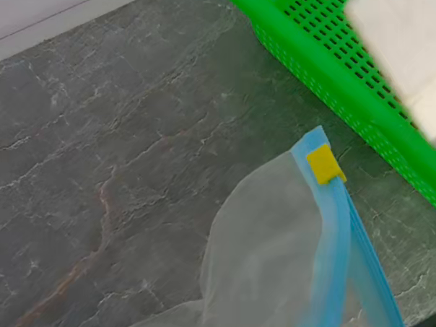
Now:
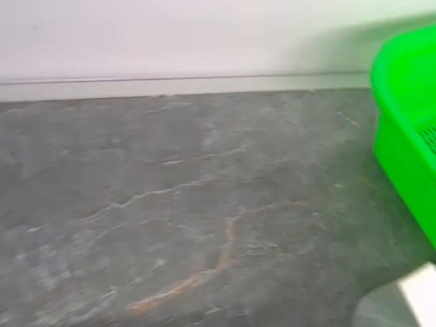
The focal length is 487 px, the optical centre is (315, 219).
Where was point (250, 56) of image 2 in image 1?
out of view
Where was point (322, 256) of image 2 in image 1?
[220, 189]
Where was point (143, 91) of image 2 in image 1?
out of view
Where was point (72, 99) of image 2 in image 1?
out of view
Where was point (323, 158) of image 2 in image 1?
[198, 67]
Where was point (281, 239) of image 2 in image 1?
[168, 186]
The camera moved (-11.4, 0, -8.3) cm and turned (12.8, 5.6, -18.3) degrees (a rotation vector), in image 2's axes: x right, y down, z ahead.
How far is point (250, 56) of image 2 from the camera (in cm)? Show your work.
Same point in image 1: out of view, so can't triangulate
Depth ≈ 52.2 cm
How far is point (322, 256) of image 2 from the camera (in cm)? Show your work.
Same point in image 1: (220, 189)
Lens distortion: small
Corrected for the turn = (220, 189) rotated by (-12.8, -5.6, 18.3) degrees = (167, 260)
Disparity in x = 167 - 322 = -155 px
Pixels from centre = 167 - 315 = -148 px
Depth = (focal length * move right - pixels from centre * move ahead) / disparity = (487 * (-11.4) - (-148) * (-8.3)) / (-155) = (-5551.8 - 1228.4) / (-155) = -6780.2 / (-155) = 43.7 cm
